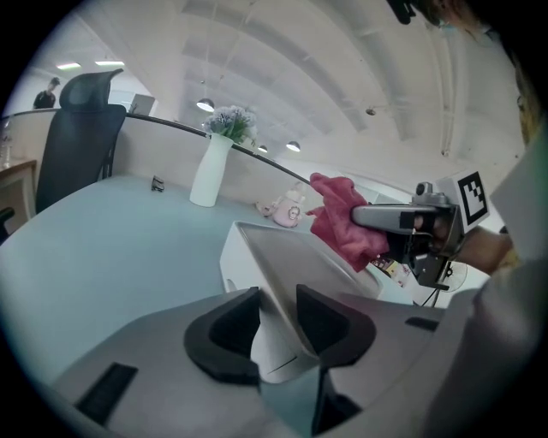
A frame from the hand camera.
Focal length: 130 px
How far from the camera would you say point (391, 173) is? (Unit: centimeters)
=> 243.4cm
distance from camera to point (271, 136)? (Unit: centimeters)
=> 446.8cm
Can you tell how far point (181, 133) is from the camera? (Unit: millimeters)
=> 390mm
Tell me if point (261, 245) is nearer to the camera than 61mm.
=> No
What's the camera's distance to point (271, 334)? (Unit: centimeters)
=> 8.8cm
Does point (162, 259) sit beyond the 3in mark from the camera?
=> Yes
